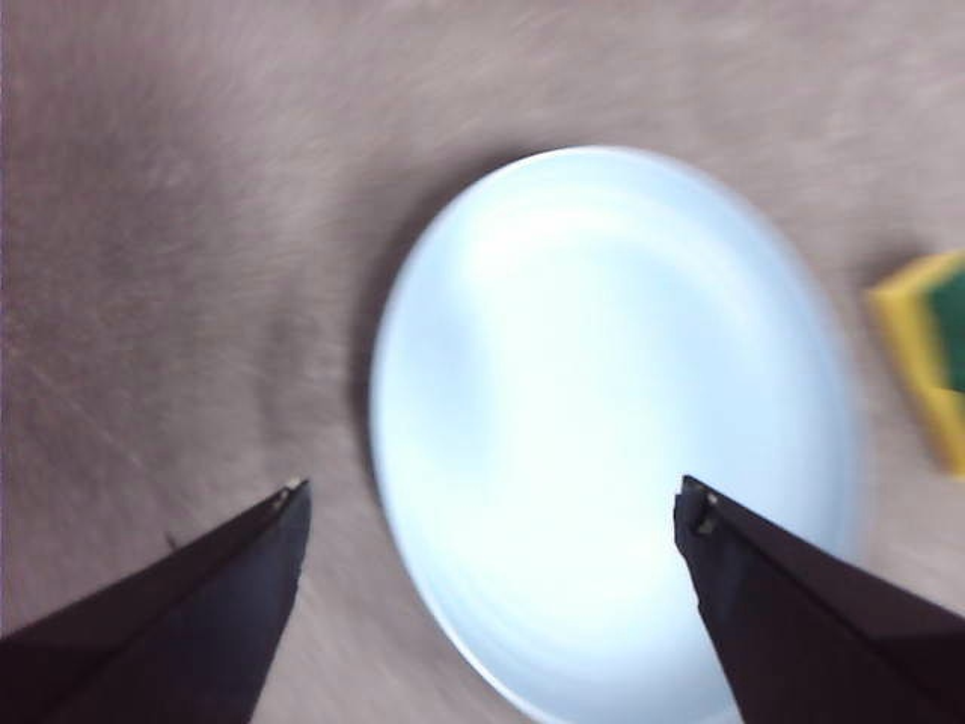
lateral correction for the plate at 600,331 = right
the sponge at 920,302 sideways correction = 20.4 centimetres to the right
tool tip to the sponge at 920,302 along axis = 20.3 centimetres
